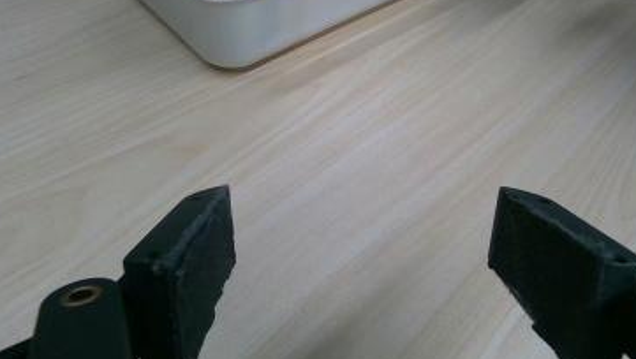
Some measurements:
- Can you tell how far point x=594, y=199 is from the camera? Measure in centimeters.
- 19.3 centimeters.
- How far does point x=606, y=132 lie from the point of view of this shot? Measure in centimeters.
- 22.1 centimeters.
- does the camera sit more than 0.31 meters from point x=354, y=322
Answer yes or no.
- No.
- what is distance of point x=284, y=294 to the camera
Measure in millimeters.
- 157 millimeters.
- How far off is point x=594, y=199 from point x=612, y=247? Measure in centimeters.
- 15.3 centimeters.
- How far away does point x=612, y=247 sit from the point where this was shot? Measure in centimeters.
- 6.9 centimeters.
